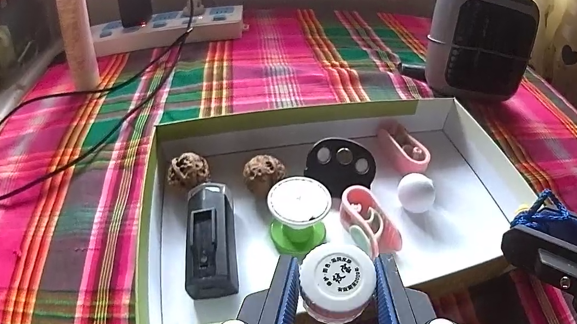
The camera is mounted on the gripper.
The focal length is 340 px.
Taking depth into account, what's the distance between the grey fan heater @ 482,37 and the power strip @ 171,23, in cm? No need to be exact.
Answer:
About 37 cm
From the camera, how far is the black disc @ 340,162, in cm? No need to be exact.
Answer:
About 22 cm
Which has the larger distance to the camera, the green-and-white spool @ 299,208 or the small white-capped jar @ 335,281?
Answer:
The green-and-white spool
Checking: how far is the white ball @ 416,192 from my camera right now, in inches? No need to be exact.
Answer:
About 8 in
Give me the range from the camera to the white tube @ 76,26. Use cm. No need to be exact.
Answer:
About 24 cm
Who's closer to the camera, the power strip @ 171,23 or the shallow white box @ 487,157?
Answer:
The shallow white box
